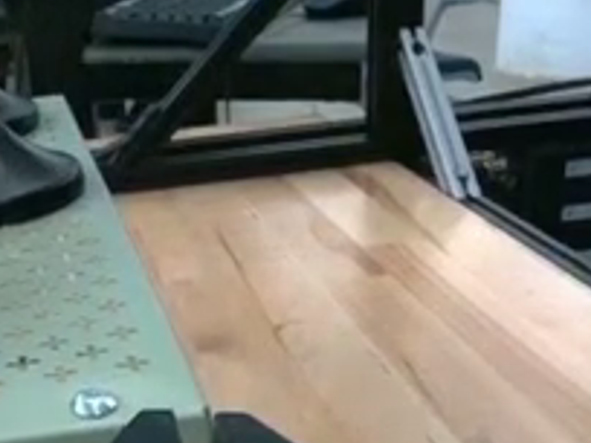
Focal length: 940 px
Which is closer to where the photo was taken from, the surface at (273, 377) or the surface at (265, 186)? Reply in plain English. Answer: The surface at (273, 377) is the nearer one.
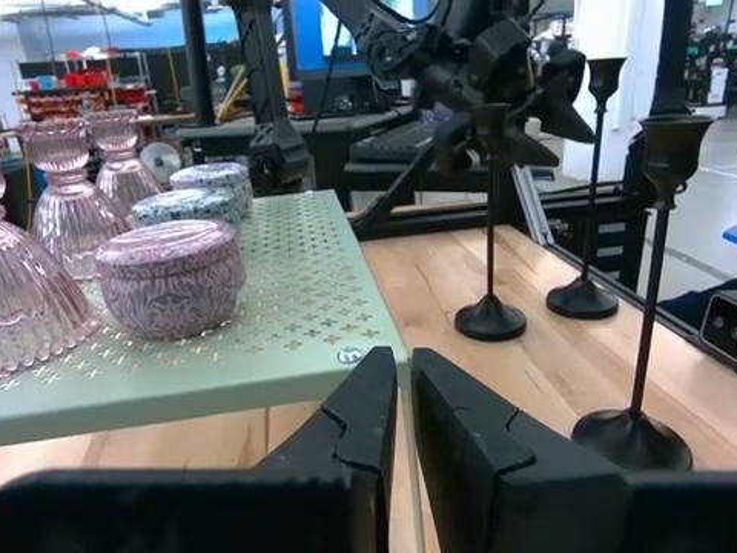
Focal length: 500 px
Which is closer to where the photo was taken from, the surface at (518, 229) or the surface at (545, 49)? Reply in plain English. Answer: The surface at (545, 49) is the nearer one.
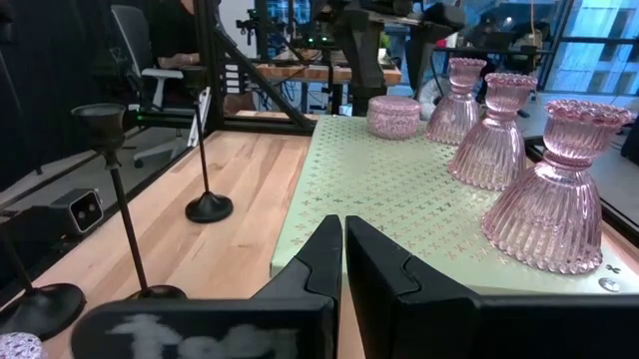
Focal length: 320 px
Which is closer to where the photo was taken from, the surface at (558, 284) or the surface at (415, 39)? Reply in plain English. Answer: The surface at (558, 284) is the nearer one.
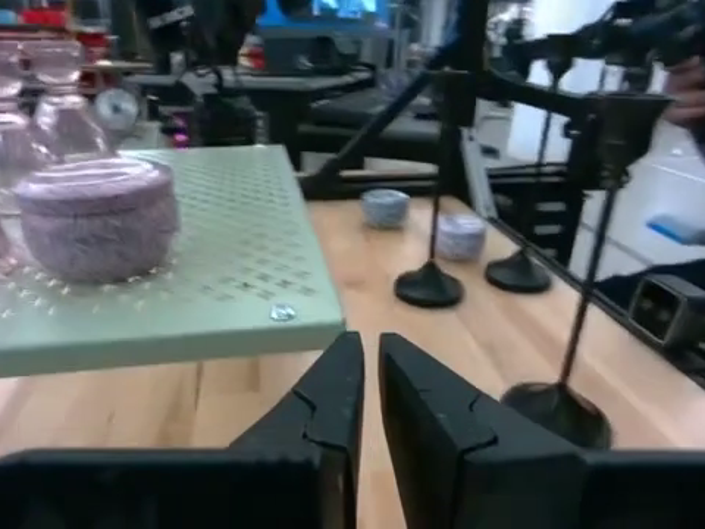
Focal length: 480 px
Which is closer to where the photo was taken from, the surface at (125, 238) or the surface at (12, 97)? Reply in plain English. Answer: The surface at (125, 238) is the nearer one.
